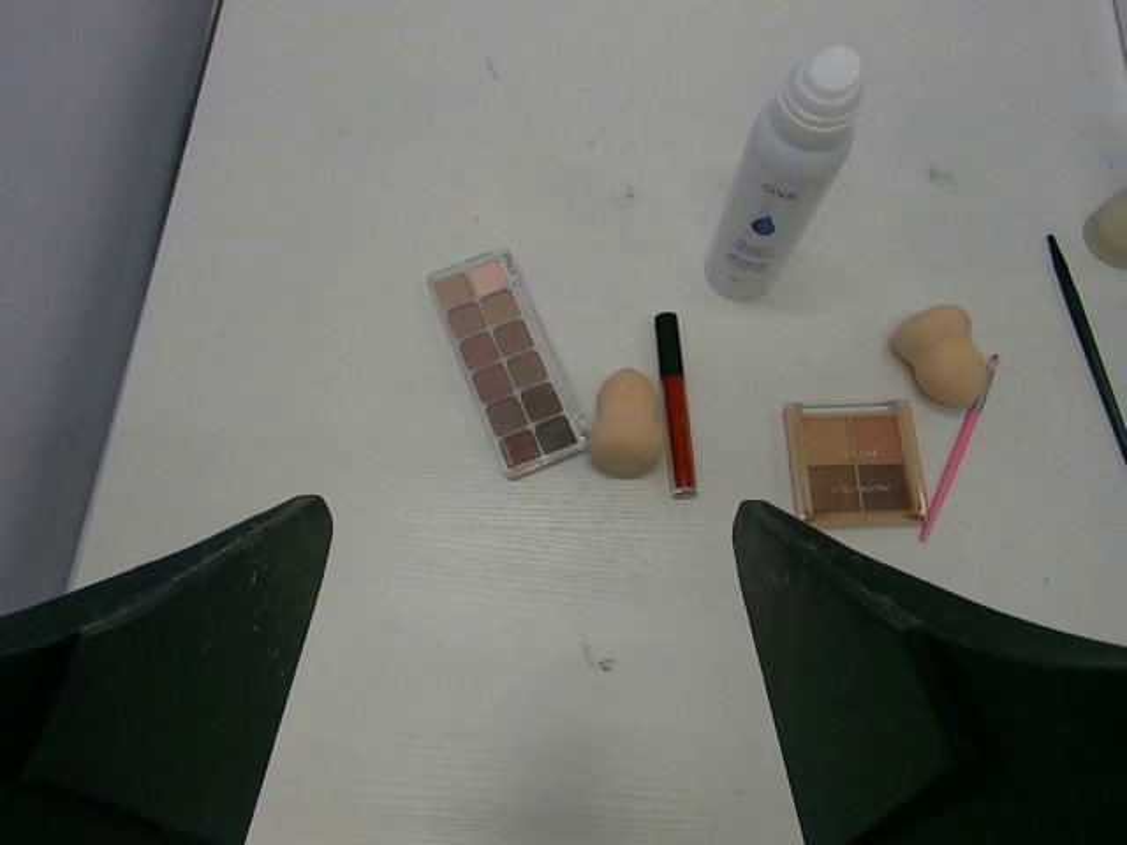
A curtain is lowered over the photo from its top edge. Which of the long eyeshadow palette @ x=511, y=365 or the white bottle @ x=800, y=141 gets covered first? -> the white bottle
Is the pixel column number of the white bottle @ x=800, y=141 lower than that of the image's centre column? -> no
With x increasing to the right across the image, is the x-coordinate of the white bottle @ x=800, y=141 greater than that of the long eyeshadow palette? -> yes
